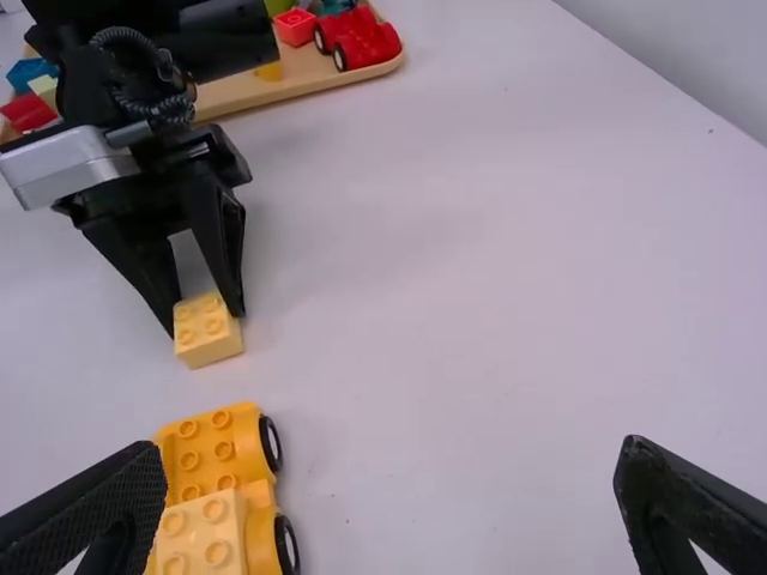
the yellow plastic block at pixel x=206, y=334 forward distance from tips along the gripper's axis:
156 mm
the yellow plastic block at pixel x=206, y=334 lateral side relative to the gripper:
left
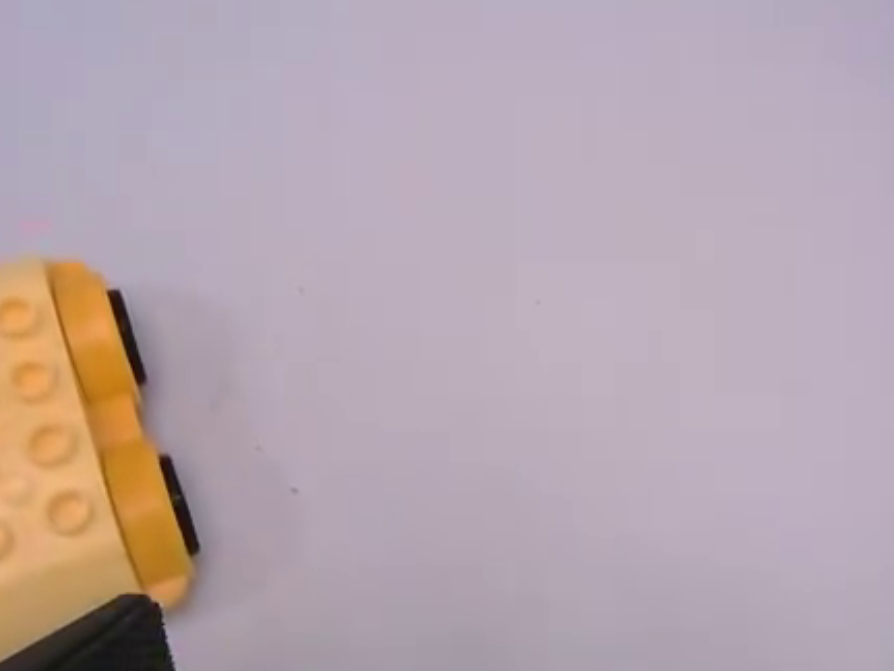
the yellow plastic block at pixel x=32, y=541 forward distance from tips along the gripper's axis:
63 mm
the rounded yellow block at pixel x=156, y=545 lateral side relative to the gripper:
left
